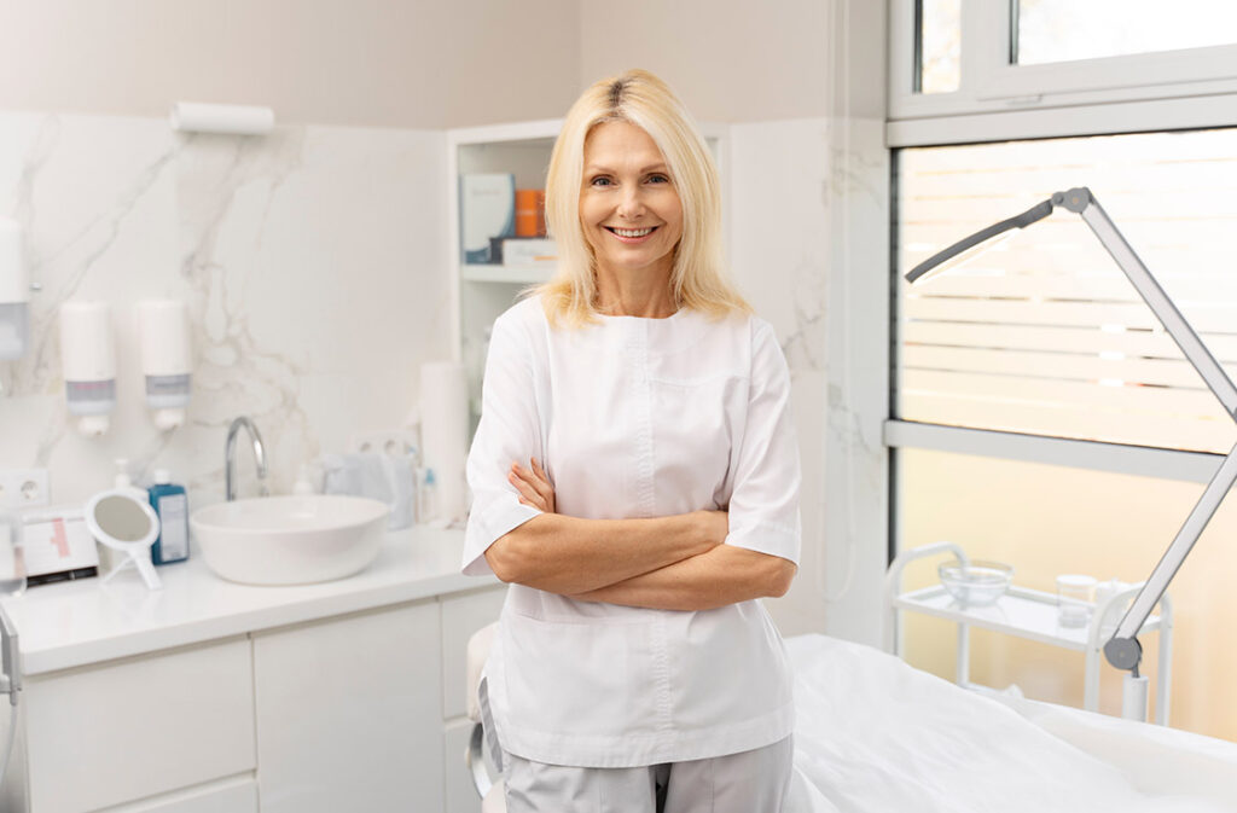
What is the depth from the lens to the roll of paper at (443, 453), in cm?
294.3
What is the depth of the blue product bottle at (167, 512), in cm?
258.4
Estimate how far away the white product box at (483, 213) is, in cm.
297.7
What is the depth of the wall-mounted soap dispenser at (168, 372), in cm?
256.2
